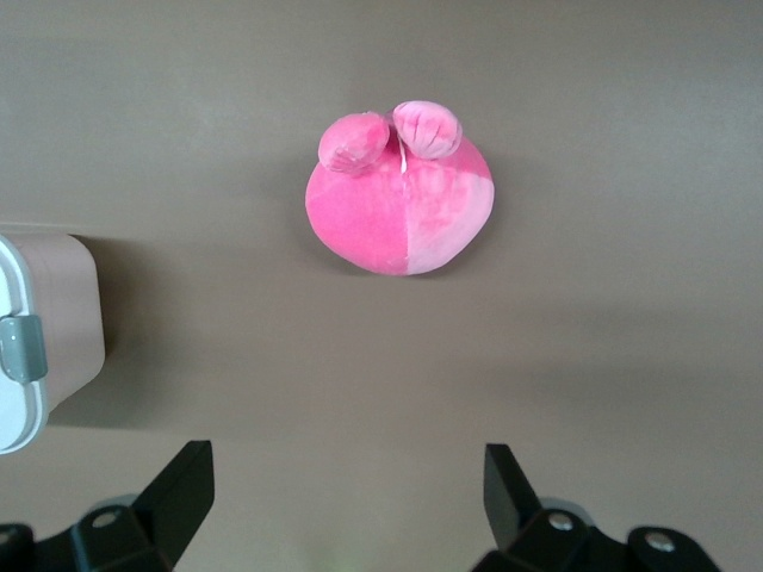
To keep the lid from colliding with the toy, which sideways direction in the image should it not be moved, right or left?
right

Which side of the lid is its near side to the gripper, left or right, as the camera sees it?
right

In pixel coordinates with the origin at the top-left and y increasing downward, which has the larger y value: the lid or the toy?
the lid

